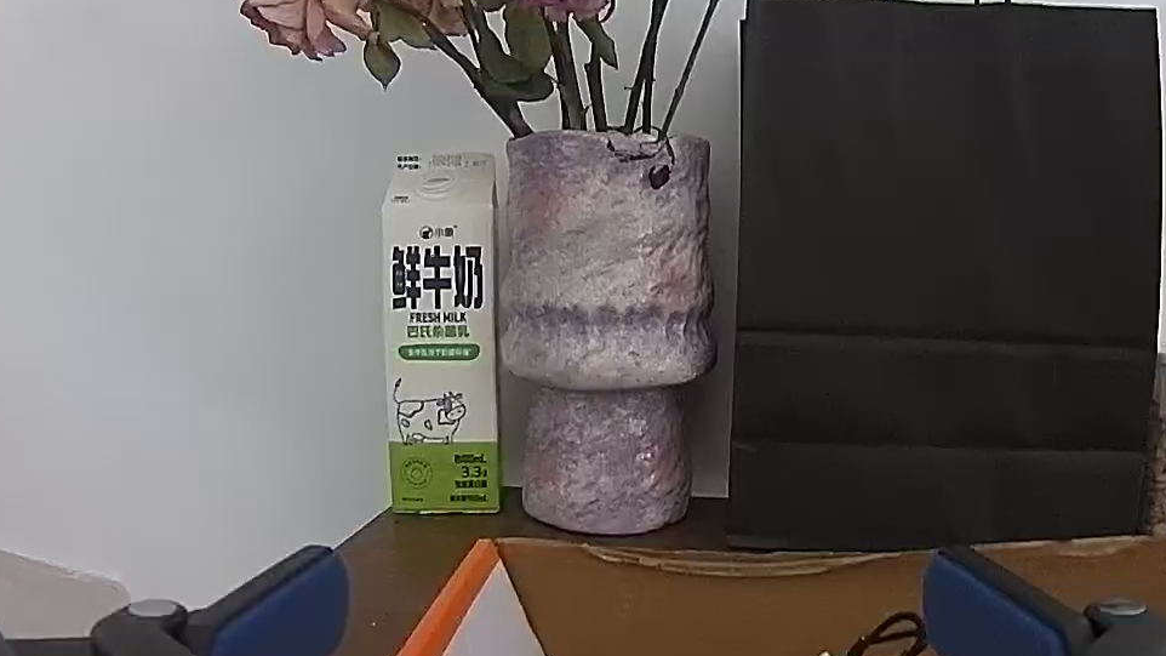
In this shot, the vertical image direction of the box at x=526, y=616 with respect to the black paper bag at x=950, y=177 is down.
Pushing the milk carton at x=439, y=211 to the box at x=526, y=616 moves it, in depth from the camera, closer
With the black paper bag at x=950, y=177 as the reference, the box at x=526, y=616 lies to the left in the picture.
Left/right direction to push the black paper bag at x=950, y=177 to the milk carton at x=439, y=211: left.
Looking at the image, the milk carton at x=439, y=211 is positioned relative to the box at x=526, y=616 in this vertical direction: up.
